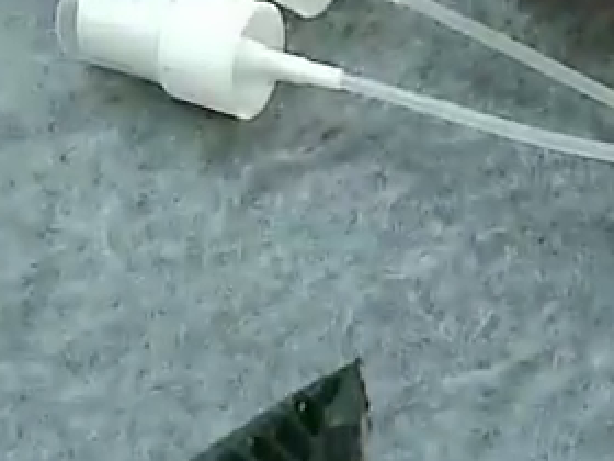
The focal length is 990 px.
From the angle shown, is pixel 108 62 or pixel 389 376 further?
pixel 108 62

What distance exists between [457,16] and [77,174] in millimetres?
84

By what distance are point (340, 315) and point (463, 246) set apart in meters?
0.027

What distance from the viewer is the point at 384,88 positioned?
0.196m

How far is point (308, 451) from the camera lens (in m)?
0.119

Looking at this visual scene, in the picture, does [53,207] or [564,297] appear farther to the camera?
[53,207]

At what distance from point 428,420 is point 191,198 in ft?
0.213

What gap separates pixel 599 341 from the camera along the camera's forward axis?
0.177m

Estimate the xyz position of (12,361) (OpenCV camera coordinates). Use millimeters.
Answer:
(-57, 26, 198)

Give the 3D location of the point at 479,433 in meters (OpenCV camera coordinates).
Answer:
(0.031, 0.037, 0.176)

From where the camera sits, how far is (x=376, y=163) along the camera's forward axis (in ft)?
0.642

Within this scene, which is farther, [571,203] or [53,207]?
[53,207]

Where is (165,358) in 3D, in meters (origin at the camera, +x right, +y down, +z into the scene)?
(-0.027, 0.025, 0.192)

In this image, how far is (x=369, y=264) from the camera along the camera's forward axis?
19.0 cm

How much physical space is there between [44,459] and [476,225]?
93mm

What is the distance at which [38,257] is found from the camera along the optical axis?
20.4cm

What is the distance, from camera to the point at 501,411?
0.177 m

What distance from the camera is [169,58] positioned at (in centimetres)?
19.2

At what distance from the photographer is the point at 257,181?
0.200 meters
